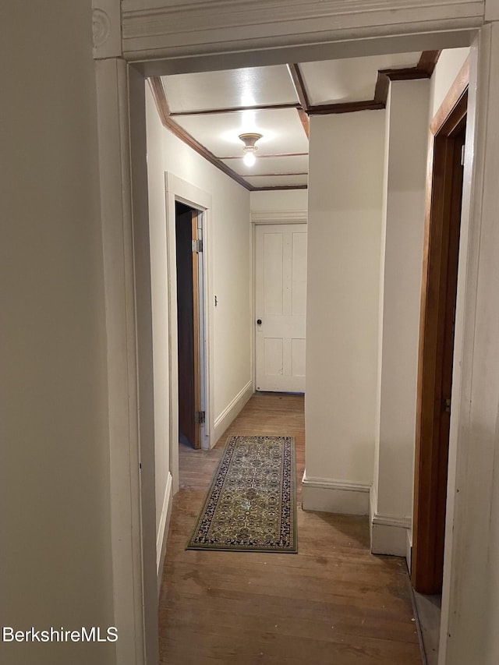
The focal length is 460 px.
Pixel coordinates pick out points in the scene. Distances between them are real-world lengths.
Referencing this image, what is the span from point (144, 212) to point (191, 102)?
1640 millimetres

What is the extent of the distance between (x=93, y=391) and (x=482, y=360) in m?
0.86

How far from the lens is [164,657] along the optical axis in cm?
178

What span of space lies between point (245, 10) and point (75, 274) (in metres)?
0.66

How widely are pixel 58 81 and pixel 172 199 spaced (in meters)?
1.91

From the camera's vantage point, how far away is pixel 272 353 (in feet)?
17.8

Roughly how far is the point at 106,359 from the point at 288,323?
434 cm

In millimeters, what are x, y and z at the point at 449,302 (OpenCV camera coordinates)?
(867, -132, 1991)

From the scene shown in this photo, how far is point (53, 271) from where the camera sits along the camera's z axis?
1.03 meters

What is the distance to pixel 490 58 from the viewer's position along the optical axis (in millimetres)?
863

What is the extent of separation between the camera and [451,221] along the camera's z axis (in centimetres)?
193

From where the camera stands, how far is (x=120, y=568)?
1114 mm

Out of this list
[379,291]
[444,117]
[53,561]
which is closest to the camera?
[53,561]

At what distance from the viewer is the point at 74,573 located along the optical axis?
1.11 meters

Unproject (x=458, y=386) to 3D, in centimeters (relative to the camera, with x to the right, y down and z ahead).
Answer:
(44, 11, 96)

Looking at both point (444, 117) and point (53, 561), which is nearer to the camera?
point (53, 561)

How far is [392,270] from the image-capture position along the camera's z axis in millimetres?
2289

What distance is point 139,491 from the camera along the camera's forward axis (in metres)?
1.11

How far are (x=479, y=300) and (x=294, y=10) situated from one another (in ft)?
2.25

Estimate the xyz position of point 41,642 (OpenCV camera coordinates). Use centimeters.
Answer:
(-49, 72, 107)

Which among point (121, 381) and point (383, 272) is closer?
point (121, 381)

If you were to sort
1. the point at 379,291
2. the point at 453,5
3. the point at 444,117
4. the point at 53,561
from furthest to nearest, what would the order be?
the point at 379,291 → the point at 444,117 → the point at 53,561 → the point at 453,5

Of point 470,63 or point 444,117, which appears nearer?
point 470,63
